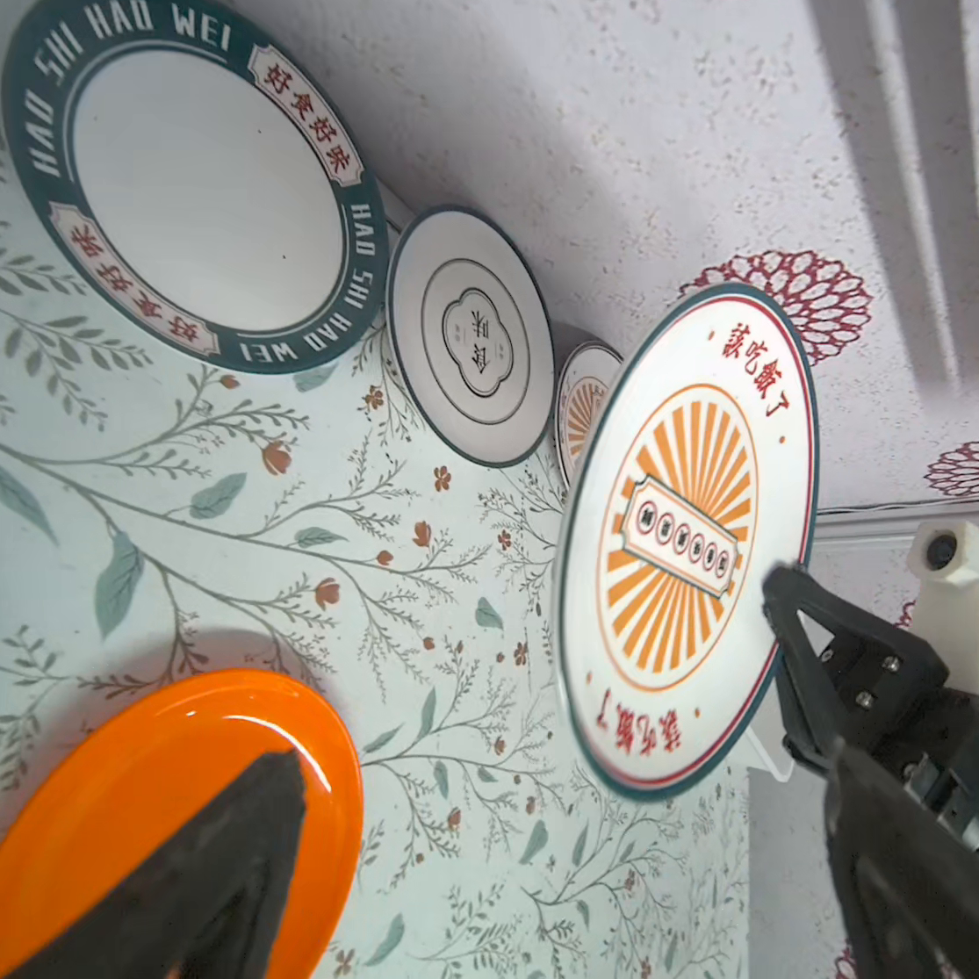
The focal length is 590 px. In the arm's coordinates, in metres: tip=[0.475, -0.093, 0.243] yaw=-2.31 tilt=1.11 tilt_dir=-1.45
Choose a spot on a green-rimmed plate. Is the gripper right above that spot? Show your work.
Green-rimmed plate: at (205, 181)
Spot straight below the gripper: (65, 695)
Gap right in the picture: about 0.013 m
Gap up in the picture: about 0.230 m
Picture right, in the arm's axes = (cos(yaw), sin(yaw)) = (cos(-2.31), sin(-2.31)) = (-0.674, -0.739)
Picture up, in the arm's axes = (-sin(yaw), cos(yaw)) = (0.739, -0.674)
Move = gap right * picture right + gap up * picture up = 0.013 * (-0.674, -0.739) + 0.230 * (0.739, -0.674) = (0.161, -0.165) m
Target = tip + move = (0.475, -0.093) + (0.161, -0.165) = (0.636, -0.258) m
Length of the move = sqrt(0.161^2 + (-0.165)^2) = 0.231 m
Lined up (within 0.02 m)? 0.231 >= 0.02, so no
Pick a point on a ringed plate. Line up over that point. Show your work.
Ringed plate: at (471, 336)
Spot straight below the gripper: (65, 695)
Gap right in the picture: about 0.199 m
Gap up in the picture: about 0.219 m
Picture right, in the arm's axes = (cos(yaw), sin(yaw)) = (cos(-2.31), sin(-2.31)) = (-0.674, -0.739)
Picture up, in the arm's axes = (-sin(yaw), cos(yaw)) = (0.739, -0.674)
Move = gap right * picture right + gap up * picture up = 0.199 * (-0.674, -0.739) + 0.219 * (0.739, -0.674) = (0.028, -0.295) m
Target = tip + move = (0.475, -0.093) + (0.028, -0.295) = (0.503, -0.388) m
Length of the move = sqrt(0.028^2 + (-0.295)^2) = 0.296 m
Already lined up (within 0.02 m)? 0.296 >= 0.02, so no
